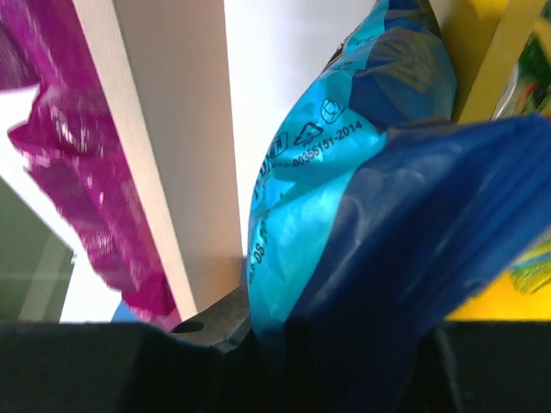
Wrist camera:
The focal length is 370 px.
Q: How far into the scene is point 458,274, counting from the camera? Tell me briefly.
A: About 0.060 metres from the camera.
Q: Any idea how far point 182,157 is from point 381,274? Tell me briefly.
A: ~0.148 metres
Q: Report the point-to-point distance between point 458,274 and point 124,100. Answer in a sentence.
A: The distance is about 0.125 metres.
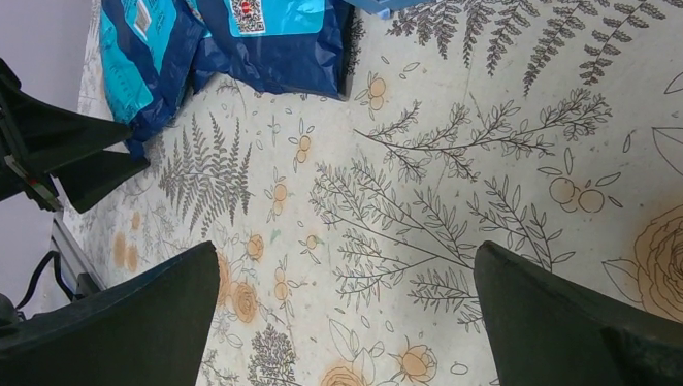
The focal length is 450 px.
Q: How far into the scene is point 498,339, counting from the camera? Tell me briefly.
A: About 0.124 metres from the camera.
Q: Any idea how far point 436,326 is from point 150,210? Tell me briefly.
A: ~0.329 metres
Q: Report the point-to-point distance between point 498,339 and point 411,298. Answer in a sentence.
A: The distance is about 0.082 metres.
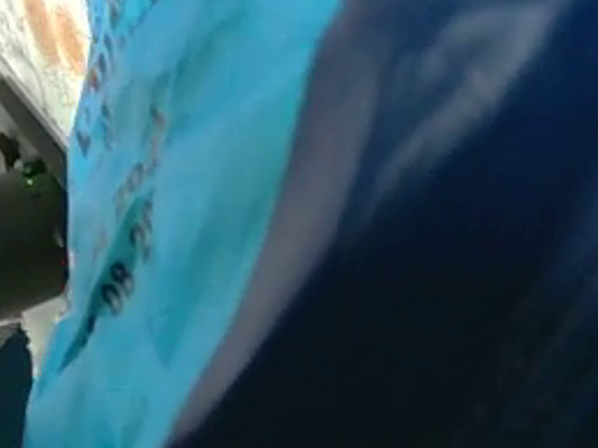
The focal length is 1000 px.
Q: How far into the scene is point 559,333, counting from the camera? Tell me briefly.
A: About 0.062 metres from the camera.
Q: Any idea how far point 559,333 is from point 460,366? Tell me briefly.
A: ~0.007 metres
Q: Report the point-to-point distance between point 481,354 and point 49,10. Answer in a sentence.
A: The distance is about 0.349 metres.
